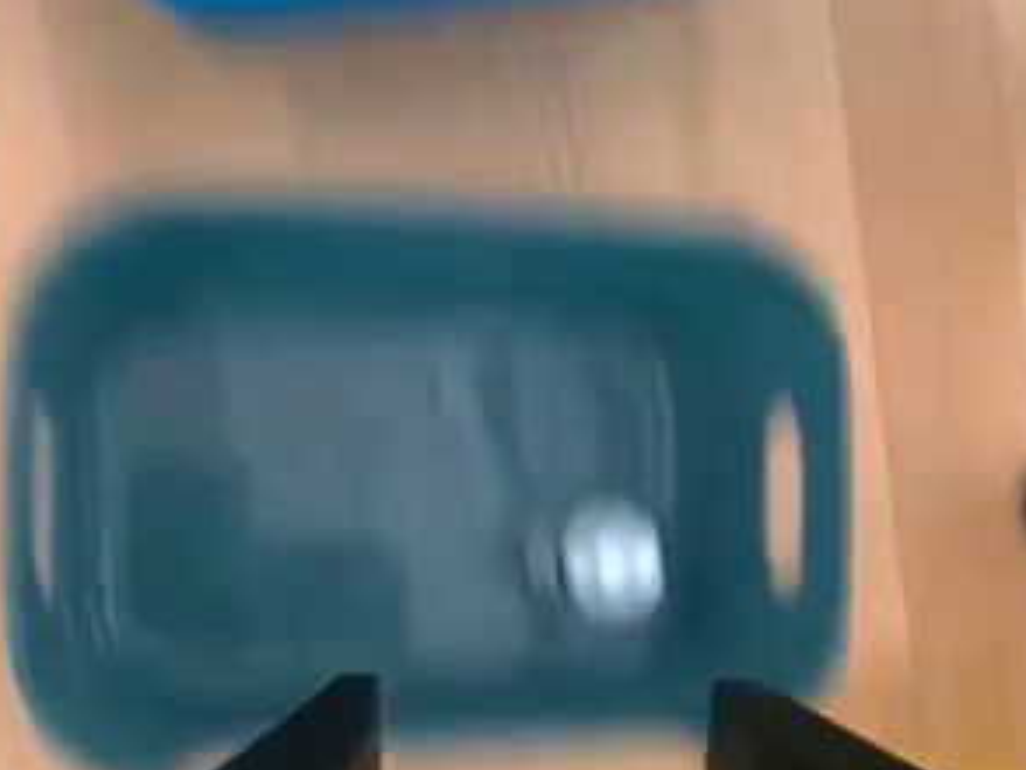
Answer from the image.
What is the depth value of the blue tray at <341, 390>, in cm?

25.6 cm

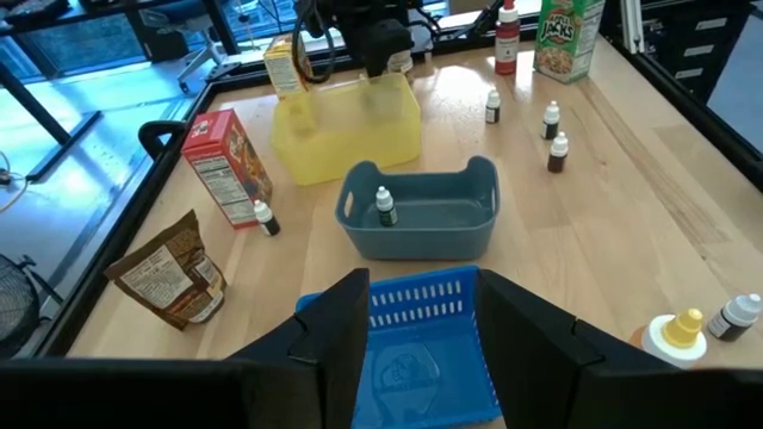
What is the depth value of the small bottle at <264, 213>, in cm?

43.3 cm

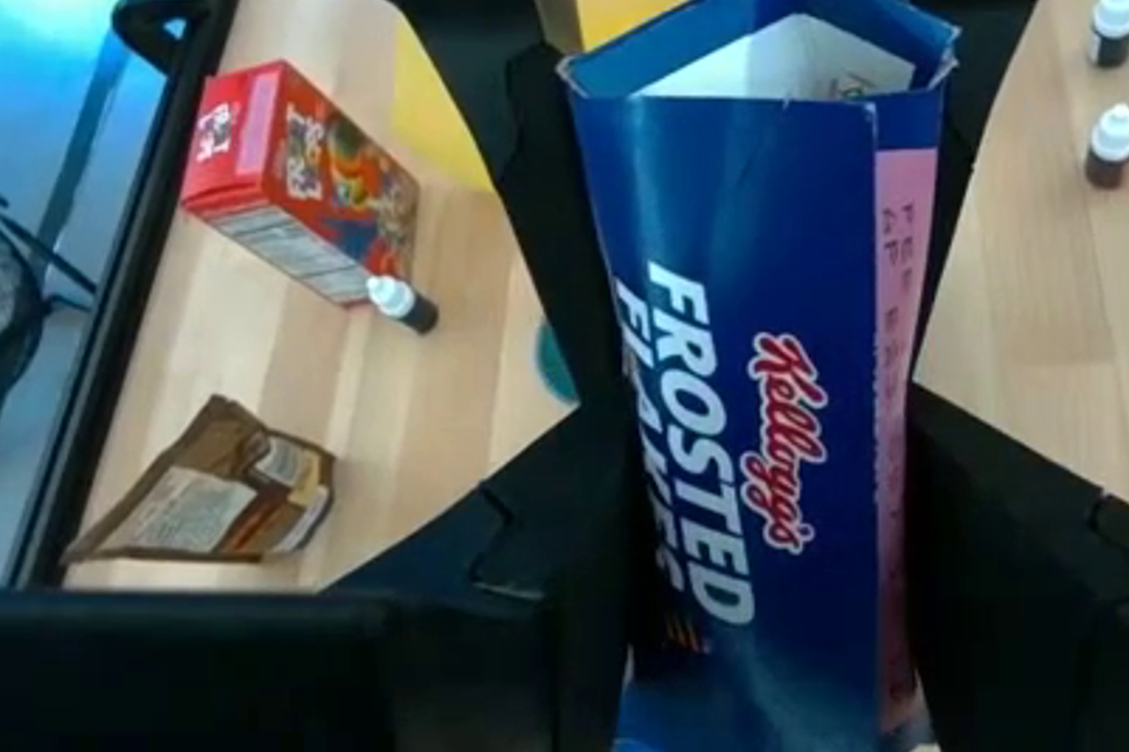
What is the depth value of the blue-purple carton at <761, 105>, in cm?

6.5 cm

